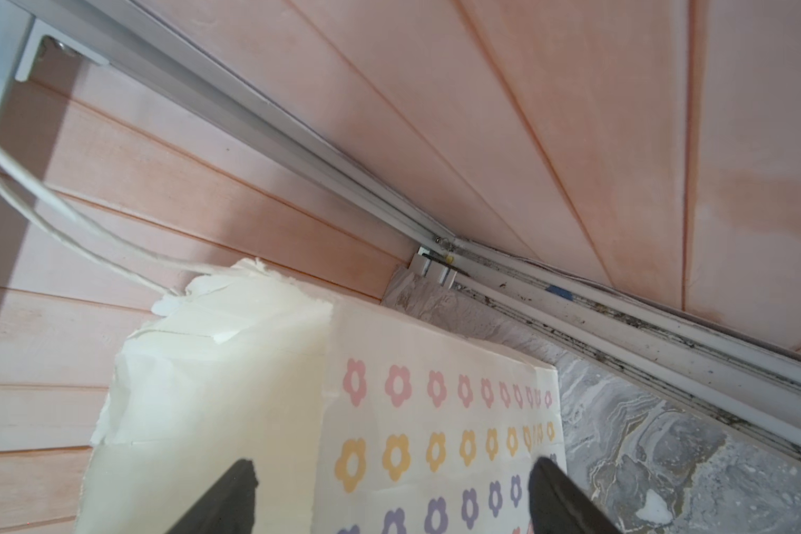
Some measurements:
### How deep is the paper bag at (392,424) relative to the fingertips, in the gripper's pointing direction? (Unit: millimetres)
Around 26 millimetres forward.

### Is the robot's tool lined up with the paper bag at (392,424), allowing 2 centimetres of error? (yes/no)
Yes.

